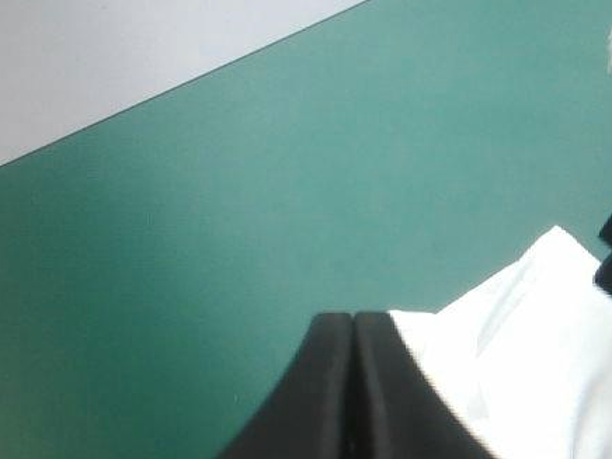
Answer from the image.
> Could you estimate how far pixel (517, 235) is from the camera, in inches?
21.4 inches
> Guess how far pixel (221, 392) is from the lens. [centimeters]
51.8 centimeters
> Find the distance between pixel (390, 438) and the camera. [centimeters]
8.0 centimeters
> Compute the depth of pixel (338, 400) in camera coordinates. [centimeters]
8.9 centimeters
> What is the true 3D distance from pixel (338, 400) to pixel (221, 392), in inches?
17.5 inches
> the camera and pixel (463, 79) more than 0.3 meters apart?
yes
